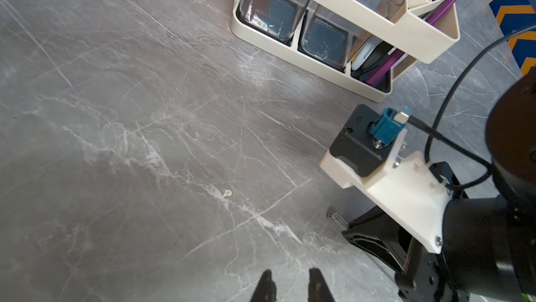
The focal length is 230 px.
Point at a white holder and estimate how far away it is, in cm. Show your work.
Pixel: (404, 189)
Opposite edges: (379, 207), (420, 152)
Span in the image = √((420 - 379)² + (207 - 152)²) = 69 px
Physical span ≈ 4.9 cm
Distance from the camera = focal length · physical span / span in the image = 230 · 4.9 / 69 = 16.3 cm
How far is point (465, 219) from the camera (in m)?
0.14
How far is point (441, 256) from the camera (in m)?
0.15
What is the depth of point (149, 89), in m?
0.22
